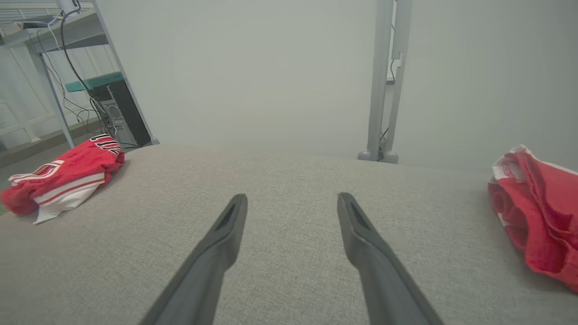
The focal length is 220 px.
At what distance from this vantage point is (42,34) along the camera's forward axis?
925 mm

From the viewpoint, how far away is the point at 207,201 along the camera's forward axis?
1.004 ft

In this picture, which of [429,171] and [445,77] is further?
[445,77]

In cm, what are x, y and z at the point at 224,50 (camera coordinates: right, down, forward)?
(-19.9, -35.3, 70.1)

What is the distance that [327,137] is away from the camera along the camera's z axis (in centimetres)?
72.0

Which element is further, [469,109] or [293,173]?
[469,109]

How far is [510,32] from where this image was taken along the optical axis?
43.5cm

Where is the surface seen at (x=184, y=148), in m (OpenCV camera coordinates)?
(-0.248, -0.032, 0.536)

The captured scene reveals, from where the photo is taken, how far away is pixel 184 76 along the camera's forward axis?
31.80 inches

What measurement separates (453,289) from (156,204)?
35.0cm

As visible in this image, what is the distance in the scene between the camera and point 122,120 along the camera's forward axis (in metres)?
1.37

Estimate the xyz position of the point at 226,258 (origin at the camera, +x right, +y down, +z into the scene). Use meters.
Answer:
(-0.021, 0.033, 0.078)

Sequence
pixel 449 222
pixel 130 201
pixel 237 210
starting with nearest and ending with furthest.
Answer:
1. pixel 237 210
2. pixel 449 222
3. pixel 130 201

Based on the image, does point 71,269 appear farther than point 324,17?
No

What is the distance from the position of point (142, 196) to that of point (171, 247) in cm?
14.5

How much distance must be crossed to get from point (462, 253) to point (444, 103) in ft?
1.60

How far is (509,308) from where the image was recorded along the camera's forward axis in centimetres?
15.2

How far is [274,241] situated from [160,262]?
0.12 m

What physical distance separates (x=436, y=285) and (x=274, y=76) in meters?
0.64

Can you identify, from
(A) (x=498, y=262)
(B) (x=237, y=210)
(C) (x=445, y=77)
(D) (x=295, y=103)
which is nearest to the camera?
(B) (x=237, y=210)

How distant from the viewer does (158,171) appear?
1.382ft

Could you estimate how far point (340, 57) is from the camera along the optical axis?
58.9 centimetres

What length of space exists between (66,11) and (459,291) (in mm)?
1532
